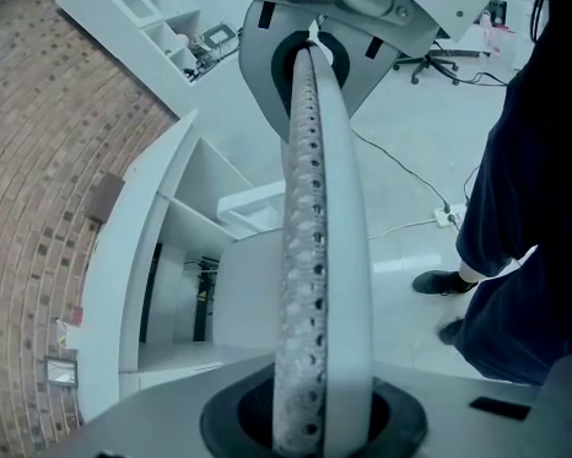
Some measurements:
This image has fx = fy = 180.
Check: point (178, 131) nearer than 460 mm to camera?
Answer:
No
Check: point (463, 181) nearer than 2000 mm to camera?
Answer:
Yes
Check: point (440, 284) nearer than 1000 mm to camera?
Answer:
Yes
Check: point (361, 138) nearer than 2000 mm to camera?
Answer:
Yes
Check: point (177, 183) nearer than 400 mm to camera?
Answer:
No
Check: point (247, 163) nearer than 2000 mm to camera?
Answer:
Yes
